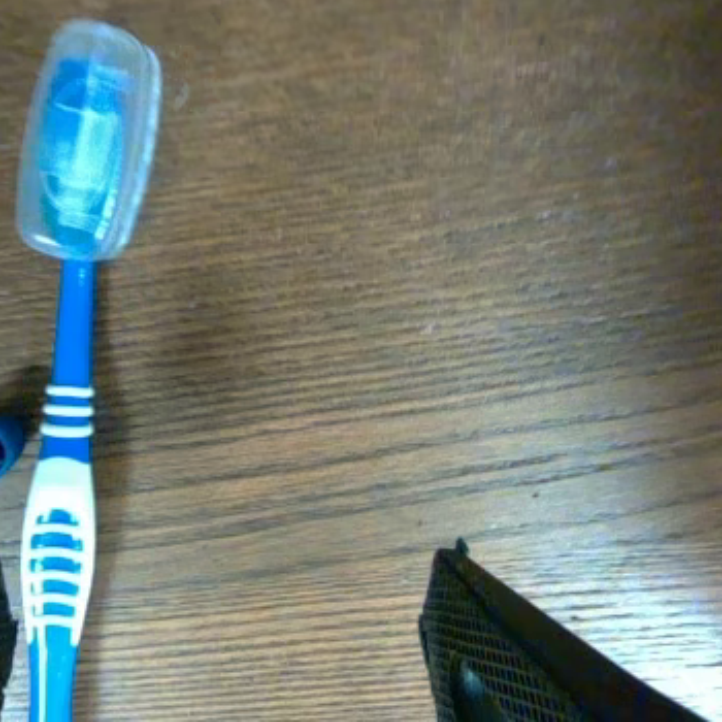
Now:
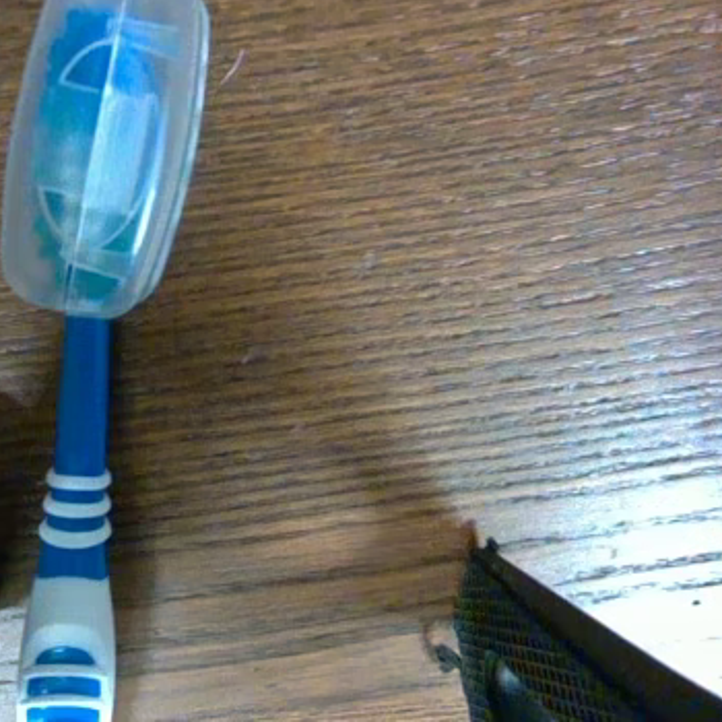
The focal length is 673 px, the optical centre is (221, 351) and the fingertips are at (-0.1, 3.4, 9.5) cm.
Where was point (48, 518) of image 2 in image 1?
[46, 417]
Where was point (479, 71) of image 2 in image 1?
[354, 99]
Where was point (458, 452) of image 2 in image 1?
[351, 376]
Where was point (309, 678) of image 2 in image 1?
[244, 555]
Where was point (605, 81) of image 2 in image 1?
[442, 108]
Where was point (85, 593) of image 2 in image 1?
[73, 470]
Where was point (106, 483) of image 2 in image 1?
[90, 394]
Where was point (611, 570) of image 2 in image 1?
[471, 469]
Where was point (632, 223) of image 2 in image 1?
[468, 206]
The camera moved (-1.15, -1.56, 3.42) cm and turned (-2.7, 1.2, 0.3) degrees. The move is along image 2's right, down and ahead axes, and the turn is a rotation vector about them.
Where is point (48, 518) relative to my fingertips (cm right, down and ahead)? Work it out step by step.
In image 1: (46, 417)
Lens distortion: small
Without the rotation = (46, 417) rotated by (2.7, -1.2, -0.3) degrees = (32, 386)
Disparity in y = 386 - 518 = -132 px
Pixels from centre = 386 - 351 = 35 px
Depth = (focal length * move down - pixels from centre * move ahead) / disparity = (673 * (-1.56) - 35 * 3.42) / (-132) = (-1049.88 - 119.7) / (-132) = -1169.58 / (-132) = 8.9 cm
Right of the camera = (x - centre x) * depth / focal length = (48 - 221) * 8.9 / 673 = -2.3 cm
Down from the camera = (y - centre y) * depth / focal length = (518 - 351) * 8.9 / 673 = 2.2 cm
Offset = (right, down, depth) - fingertips = (-2.3, 2.2, 8.9) - (-0.1, 3.4, 9.5) = (-2.2, -1.2, -0.6) cm
If I closed now, would that point be between the fingertips? maybe
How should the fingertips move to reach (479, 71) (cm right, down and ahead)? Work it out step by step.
In image 1: (354, 99)
Lens distortion: small
Without the rotation = (354, 99) rotated by (2.7, -1.2, -0.3) degrees = (340, 63)
Disparity in x = 340 - 479 = -139 px
Pixels from centre = 340 - 221 = 119 px
Depth = (focal length * move right - pixels from centre * move ahead) / disparity = (673 * (-1.15) - 119 * 3.42) / (-139) = (-773.95 - 406.98) / (-139) = -1180.93 / (-139) = 8.5 cm
Right of the camera = (x - centre x) * depth / focal length = (479 - 221) * 8.5 / 673 = 3.3 cm
Down from the camera = (y - centre y) * depth / focal length = (71 - 351) * 8.5 / 673 = -3.5 cm
Offset = (right, down, depth) - fingertips = (3.3, -3.5, 8.5) - (-0.1, 3.4, 9.5) = (3.4, -6.9, -1.0) cm
If I closed now, would that point be between the fingertips? no
